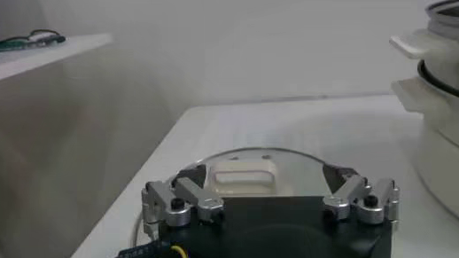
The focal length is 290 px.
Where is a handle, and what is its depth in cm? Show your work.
Position in the image: (421, 99)
Opposite edges: (411, 111), (430, 88)
Size in the image = sqrt((430 - 411)**2 + (111 - 88)**2) = 30 px
Actual size ~ 3.3 cm
Depth = focal length * actual size / size in the image = 290 * 3.3 / 30 = 31.9 cm
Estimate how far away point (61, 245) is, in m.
1.010
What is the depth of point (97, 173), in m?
0.868
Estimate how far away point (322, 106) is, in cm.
64.5
